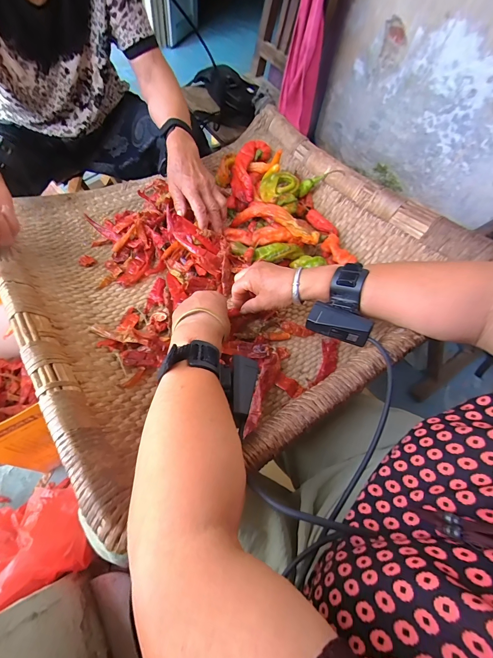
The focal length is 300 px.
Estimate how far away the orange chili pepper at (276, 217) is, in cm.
52.8
